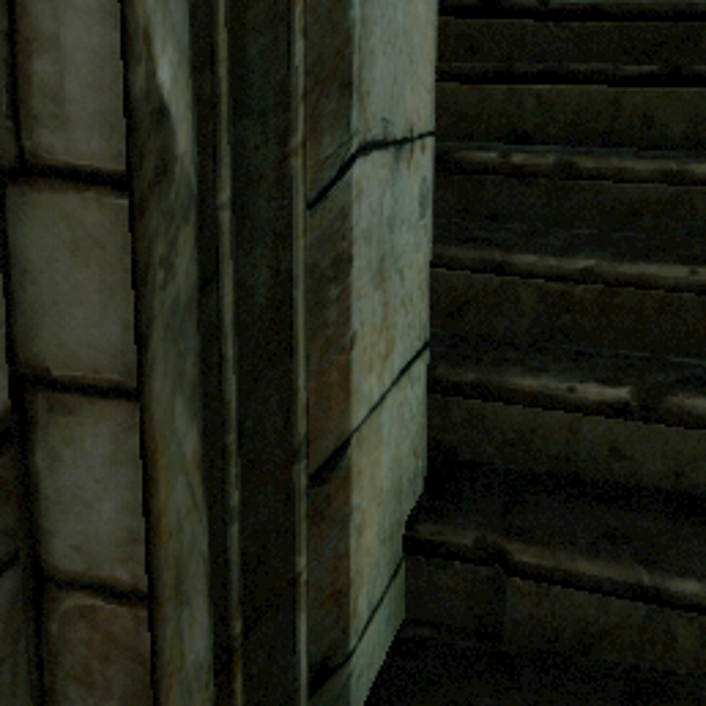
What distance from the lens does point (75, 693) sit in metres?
1.56

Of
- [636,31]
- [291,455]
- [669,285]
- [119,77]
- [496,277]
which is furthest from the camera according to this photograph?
[636,31]

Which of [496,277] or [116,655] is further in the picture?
[496,277]

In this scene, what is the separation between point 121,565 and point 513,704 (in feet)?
2.46

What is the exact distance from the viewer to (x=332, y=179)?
4.34 ft

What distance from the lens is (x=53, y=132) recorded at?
1250mm

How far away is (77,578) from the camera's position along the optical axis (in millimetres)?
1480

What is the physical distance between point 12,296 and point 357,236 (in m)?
0.52

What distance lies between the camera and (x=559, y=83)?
2.57 m

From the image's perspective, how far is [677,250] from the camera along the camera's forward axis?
2162 millimetres

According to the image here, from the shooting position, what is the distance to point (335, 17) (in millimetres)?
1245

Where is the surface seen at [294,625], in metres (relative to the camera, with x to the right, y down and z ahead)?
(-0.09, 0.45, 1.55)

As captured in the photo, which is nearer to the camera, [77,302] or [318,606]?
[77,302]

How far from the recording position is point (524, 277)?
2.20 meters

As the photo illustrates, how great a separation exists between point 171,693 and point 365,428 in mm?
490

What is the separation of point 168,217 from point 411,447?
0.81 meters

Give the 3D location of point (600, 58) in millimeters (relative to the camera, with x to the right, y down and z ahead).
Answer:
(847, -1006, 2807)

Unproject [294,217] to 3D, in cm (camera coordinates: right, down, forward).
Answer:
(-8, -21, 132)

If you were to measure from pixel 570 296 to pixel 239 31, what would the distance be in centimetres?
124

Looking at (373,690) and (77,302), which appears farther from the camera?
(373,690)

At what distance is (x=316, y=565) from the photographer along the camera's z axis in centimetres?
153

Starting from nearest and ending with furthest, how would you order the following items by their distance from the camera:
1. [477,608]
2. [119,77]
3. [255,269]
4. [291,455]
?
[119,77] < [255,269] < [291,455] < [477,608]

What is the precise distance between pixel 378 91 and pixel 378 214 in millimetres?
202
